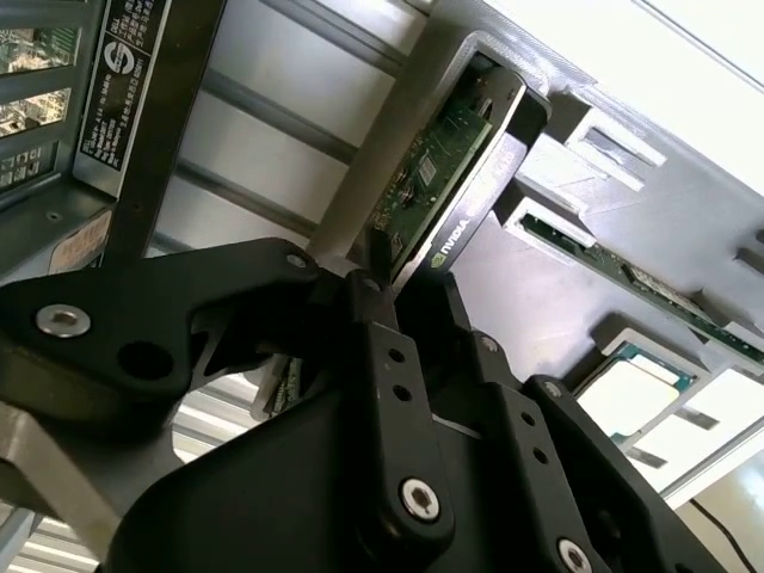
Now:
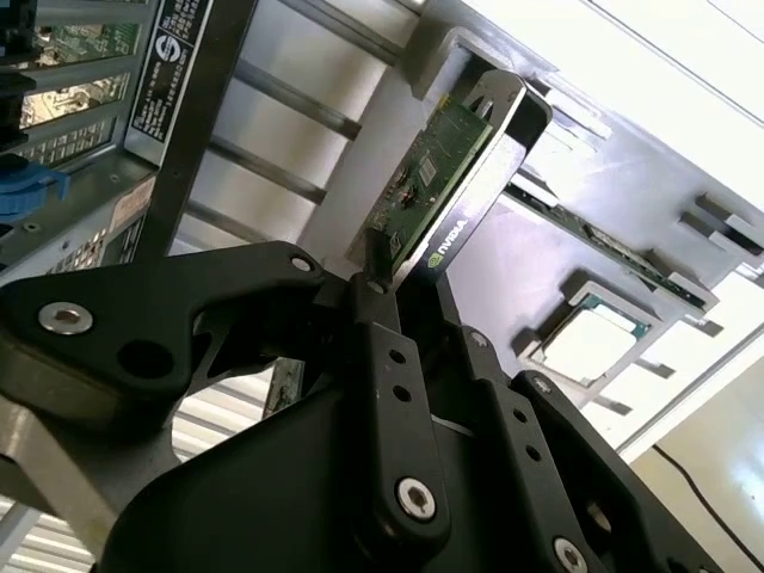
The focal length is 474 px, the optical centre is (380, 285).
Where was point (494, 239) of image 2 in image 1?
[515, 277]
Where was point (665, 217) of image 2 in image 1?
[718, 254]
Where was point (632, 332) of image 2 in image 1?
[674, 385]
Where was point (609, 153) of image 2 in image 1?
[654, 180]
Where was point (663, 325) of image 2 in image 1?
[710, 375]
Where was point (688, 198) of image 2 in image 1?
[747, 232]
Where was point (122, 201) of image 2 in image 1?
[62, 246]
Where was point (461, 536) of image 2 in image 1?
on the gripper
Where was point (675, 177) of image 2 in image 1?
[732, 208]
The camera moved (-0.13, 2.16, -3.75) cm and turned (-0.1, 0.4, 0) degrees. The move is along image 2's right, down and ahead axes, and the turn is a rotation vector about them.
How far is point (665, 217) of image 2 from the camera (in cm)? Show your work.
Match in image 1: (718, 254)
Lens distortion: small
With the camera's turn undone = (718, 254) rotated by (0.1, -0.4, 0) degrees = (713, 253)
Disparity in x = 713 - 665 = 48 px
Pixels from centre = 713 - 380 = 333 px
Depth = (focal length * move right - pixels from centre * move ahead) / disparity = (474 * (-0.13) - 333 * (-3.75)) / 48 = (-61.62 - (-1248.75)) / 48 = 1187.13 / 48 = 24.7 cm
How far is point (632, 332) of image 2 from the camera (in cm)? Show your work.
Match in image 1: (674, 385)
Lens distortion: small
With the camera's turn undone = (674, 385) rotated by (0.1, -0.4, 0) degrees = (669, 384)
Disparity in y = 384 - 332 = 52 px
Pixels from centre = 384 - 285 = 99 px
Depth = (focal length * move down - pixels from centre * move ahead) / disparity = (474 * 2.16 - 99 * (-3.75)) / 52 = (1023.84 - (-371.25)) / 52 = 1395.09 / 52 = 26.8 cm
